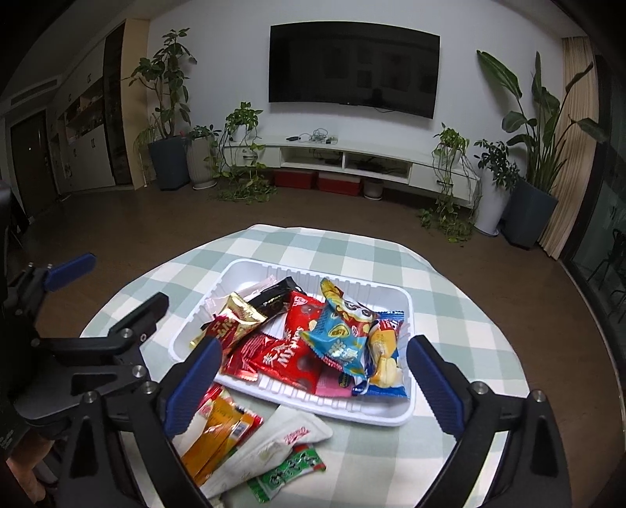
(1) In terms of distance from the camera, does pixel (342, 308) exceed pixel (145, 225)? (yes/no)
Solution: No
(2) Determine the distance from pixel (167, 230) to pixel (300, 458). [centimeters] Number only.
Solution: 166.7
(3) i need the depth for pixel (300, 458)
[centimeters] Number only.
Solution: 16.4
(4) Give me the depth of pixel (347, 380). [centimeters] Number only.
Solution: 22.9
(5) If you measured straight from pixel (495, 316) to pixel (145, 225) with a ruler, what would you get? [centimeters] Number only.
Solution: 233.7
(6) Pixel (244, 263) is how far from the camera? [centimeters] Number only.
Solution: 36.6
(7) If I'm looking through this camera, how far away is pixel (167, 230)? [centimeters] Number only.
Solution: 142.2
(8) distance pixel (244, 263) and pixel (347, 380)
[centimeters] Number only.
Solution: 23.5
